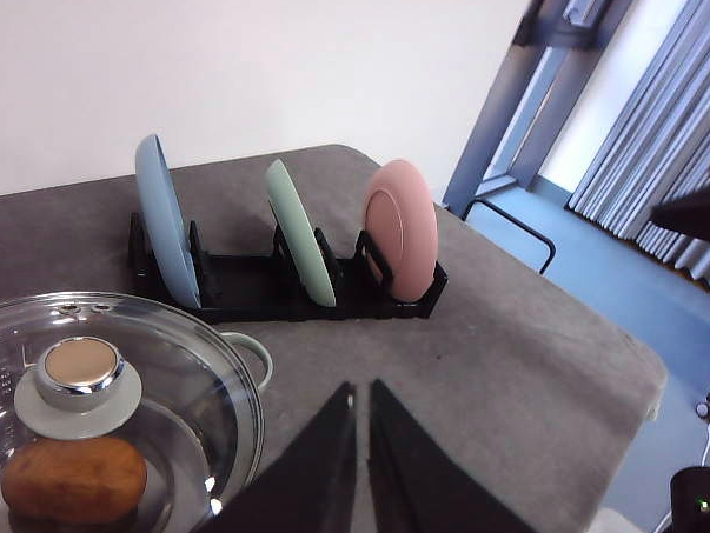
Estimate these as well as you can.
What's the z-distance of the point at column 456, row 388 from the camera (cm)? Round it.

70 cm

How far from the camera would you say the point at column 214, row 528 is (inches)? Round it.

3 in

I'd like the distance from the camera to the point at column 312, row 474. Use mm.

87 mm

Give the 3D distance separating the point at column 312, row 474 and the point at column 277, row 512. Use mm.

10 mm

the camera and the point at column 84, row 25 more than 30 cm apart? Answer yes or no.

Yes

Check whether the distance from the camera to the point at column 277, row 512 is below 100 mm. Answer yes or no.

Yes

